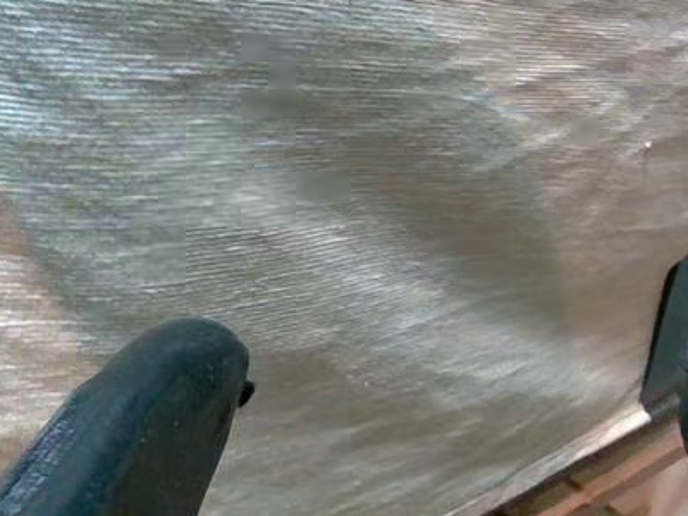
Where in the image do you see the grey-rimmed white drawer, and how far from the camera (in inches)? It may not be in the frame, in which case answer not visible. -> not visible
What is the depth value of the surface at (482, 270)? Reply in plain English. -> The camera is separated from the surface at (482, 270) by 10.7 inches.
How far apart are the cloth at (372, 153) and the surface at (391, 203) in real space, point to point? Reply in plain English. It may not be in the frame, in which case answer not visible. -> The estimated distance from the surface at (391, 203) to the cloth at (372, 153) is 0.8 inches.
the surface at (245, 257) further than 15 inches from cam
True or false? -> false
